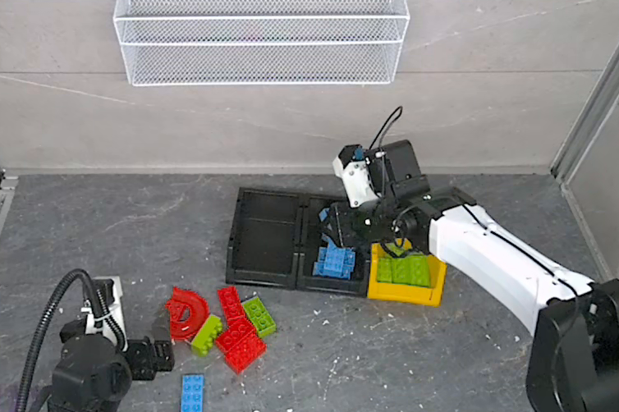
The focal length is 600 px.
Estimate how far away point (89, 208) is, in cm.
117.2
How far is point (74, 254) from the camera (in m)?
1.110
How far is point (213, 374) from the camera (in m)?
0.947
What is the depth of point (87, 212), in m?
1.164
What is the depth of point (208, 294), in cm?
104.8
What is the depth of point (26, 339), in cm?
99.4
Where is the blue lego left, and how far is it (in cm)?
(194, 387), 91.6 cm
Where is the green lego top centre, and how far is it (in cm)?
(264, 324), 99.0 cm
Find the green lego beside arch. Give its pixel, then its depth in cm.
(210, 330), 97.0 cm
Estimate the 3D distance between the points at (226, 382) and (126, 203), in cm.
42.9
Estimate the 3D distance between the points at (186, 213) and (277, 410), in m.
0.431
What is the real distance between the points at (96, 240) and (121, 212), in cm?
7.9
